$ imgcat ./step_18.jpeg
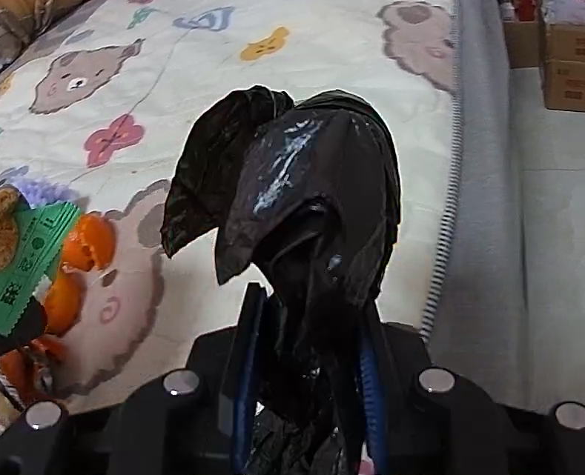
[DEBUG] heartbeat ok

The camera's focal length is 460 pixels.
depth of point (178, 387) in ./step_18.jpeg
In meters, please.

0.079

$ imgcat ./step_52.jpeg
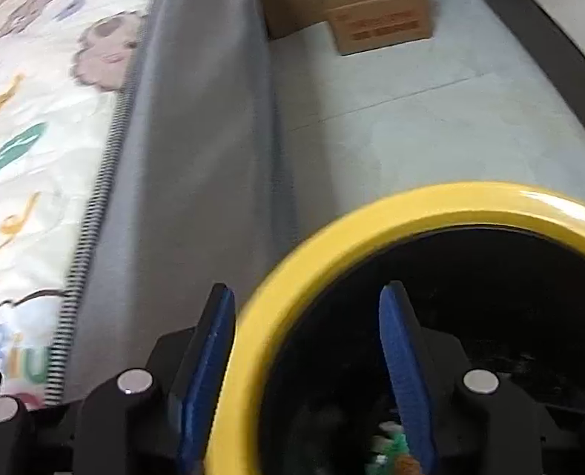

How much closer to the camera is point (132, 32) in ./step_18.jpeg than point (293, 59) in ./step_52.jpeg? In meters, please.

0.545

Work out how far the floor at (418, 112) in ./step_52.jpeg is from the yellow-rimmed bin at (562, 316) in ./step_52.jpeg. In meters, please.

0.817

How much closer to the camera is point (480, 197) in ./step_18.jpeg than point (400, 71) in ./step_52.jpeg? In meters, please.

0.793

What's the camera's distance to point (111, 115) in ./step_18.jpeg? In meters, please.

0.520

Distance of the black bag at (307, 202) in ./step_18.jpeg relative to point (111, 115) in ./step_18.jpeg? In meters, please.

0.516

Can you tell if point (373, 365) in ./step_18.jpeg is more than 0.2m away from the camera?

No

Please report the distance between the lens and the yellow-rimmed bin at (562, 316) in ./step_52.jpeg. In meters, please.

0.279

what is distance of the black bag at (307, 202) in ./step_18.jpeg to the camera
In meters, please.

0.079

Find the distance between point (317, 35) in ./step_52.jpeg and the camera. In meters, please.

1.279

